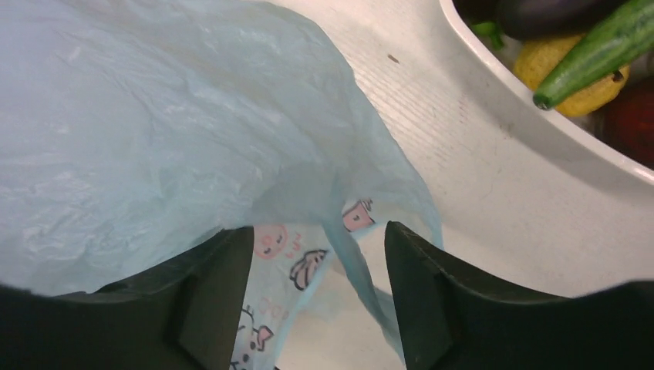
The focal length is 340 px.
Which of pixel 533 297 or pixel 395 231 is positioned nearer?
pixel 533 297

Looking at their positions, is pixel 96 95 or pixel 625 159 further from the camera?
pixel 96 95

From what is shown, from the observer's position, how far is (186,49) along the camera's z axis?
30.6 cm

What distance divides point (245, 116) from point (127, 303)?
26.7cm

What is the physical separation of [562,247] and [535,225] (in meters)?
0.03

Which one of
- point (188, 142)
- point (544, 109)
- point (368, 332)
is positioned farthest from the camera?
point (368, 332)

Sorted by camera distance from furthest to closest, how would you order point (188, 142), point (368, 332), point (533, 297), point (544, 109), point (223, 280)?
point (368, 332) > point (188, 142) > point (544, 109) > point (223, 280) > point (533, 297)

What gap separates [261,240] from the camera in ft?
1.02

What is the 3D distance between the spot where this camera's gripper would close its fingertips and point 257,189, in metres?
0.17

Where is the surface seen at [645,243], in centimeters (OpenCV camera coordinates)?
(29.1, 5.4, 30.0)

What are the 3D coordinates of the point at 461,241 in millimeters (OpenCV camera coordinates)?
(135, 57, 329)

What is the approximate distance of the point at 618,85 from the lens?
23.0 centimetres

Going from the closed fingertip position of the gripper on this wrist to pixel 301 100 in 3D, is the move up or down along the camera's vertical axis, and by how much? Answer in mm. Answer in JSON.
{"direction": "up", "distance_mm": 96}

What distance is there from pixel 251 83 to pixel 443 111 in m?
0.18

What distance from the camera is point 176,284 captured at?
0.244ft

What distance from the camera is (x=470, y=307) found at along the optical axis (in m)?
0.06

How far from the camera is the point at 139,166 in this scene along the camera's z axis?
30.2 centimetres

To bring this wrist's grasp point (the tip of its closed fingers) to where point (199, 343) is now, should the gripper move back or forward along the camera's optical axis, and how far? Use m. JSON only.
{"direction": "back", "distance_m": 0.065}

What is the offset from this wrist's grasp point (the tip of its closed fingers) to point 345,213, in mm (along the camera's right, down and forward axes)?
(24, 10, 183)

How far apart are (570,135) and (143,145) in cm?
34.5

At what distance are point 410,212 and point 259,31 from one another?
223mm

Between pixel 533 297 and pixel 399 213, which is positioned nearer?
pixel 533 297

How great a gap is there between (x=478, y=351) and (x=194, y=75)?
310 mm

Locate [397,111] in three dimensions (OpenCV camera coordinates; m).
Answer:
(0.071, -0.071, 0.326)

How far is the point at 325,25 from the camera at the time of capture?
32.8cm

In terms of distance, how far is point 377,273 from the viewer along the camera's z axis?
345 millimetres

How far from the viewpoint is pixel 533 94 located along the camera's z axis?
21.4 cm
